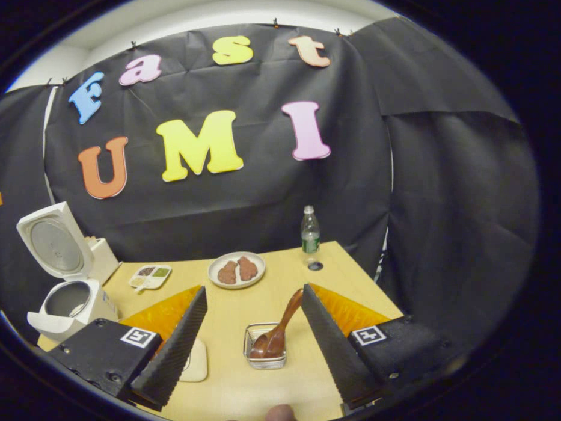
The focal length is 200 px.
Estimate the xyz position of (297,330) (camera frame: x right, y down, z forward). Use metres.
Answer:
(0.053, 0.315, 0.371)

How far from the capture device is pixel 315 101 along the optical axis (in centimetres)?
77.6

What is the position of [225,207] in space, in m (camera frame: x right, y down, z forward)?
(-0.234, -0.016, 0.801)

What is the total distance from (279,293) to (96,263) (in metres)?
0.709

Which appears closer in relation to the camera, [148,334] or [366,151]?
[148,334]

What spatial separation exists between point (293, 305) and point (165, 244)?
0.722m

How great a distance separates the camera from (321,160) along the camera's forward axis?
0.841 meters

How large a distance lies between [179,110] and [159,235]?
0.663 m

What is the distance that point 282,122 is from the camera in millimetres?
779

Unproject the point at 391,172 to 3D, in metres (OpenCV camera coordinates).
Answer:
(0.593, -0.221, 0.882)

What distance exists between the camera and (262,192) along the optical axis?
818 mm

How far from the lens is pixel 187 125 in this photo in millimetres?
705

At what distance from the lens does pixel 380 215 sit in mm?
940

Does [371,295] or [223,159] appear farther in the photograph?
[223,159]

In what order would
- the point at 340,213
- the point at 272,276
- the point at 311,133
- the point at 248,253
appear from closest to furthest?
the point at 272,276 → the point at 248,253 → the point at 311,133 → the point at 340,213

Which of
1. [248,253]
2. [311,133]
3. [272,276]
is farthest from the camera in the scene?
[311,133]

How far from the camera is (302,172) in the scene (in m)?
0.833

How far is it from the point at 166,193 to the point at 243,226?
383 millimetres

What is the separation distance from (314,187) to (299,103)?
0.454 meters

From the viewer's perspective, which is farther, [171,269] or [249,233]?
[249,233]

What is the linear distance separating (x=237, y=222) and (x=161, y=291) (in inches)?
17.91

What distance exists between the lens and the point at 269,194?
0.821m

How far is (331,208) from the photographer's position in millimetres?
897
